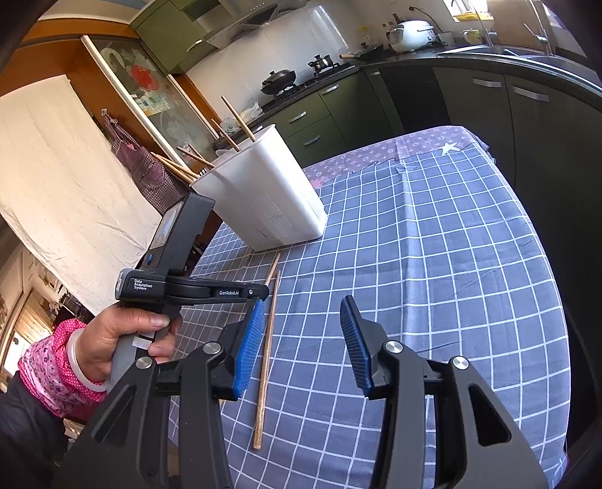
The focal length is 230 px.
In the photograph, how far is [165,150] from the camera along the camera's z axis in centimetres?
105.6

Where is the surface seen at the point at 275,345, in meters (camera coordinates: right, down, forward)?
(-0.025, 0.107, 0.238)

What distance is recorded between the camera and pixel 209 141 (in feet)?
5.310

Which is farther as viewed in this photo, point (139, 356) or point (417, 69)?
point (417, 69)

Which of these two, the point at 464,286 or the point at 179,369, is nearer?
the point at 179,369

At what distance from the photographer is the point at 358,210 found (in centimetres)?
32.0

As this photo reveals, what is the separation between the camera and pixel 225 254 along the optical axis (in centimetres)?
45.2

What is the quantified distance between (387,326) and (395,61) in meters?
1.282

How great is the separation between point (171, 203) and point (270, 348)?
129.1 centimetres

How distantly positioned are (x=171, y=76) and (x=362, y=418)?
226.1 cm

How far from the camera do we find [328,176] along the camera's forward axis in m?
0.436

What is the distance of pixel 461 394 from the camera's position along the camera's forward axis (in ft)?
0.155

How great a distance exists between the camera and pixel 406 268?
0.216 meters

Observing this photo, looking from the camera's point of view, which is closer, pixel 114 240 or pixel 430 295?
pixel 430 295

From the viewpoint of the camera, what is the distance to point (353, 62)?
1.397 m

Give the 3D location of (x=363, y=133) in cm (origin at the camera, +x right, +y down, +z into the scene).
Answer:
(51.5, -91.4, 163.7)

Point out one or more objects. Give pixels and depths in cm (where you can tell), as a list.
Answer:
- worktop (433, 263): 20.1 cm
- long stick (268, 346): 23.9 cm
- holder (271, 199): 28.4 cm
- pink patterned sleeve (49, 369)

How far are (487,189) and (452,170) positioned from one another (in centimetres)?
6.9
